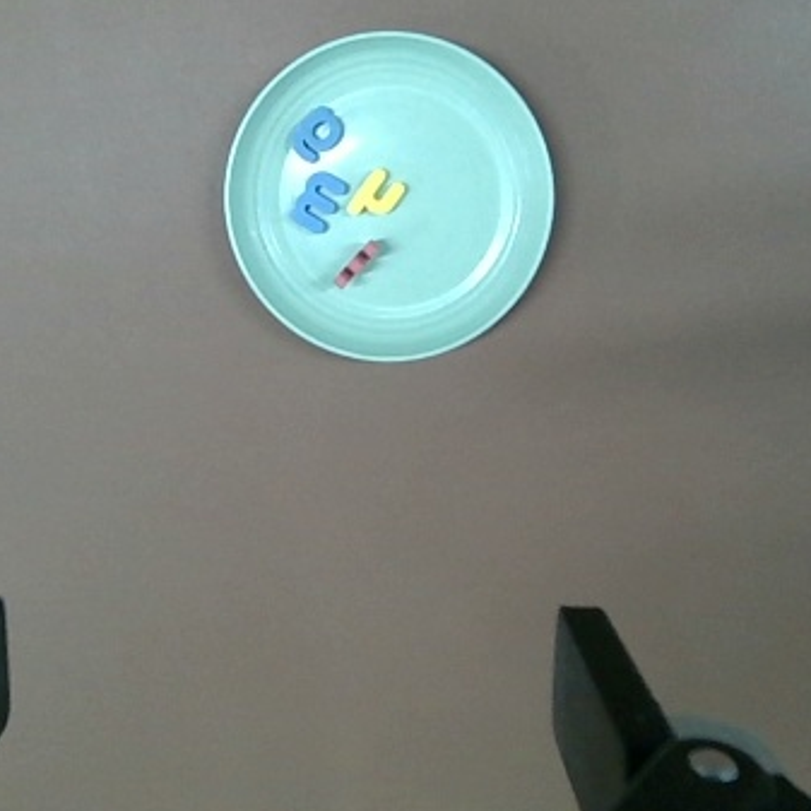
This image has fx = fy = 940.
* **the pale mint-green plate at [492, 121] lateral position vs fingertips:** right 100 mm
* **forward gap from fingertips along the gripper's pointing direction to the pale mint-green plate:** 414 mm
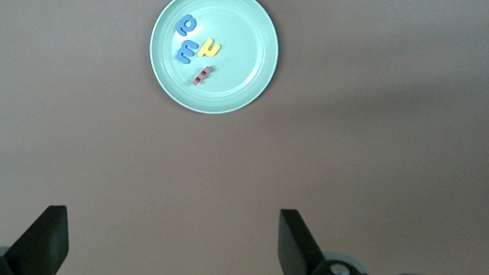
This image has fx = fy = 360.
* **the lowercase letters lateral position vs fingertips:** right 20 mm
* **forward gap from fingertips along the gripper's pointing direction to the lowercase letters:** 422 mm
